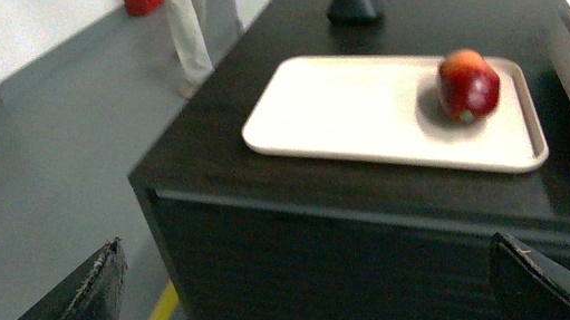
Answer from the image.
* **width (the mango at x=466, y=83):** 6.2 cm
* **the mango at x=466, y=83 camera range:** 44.8 cm
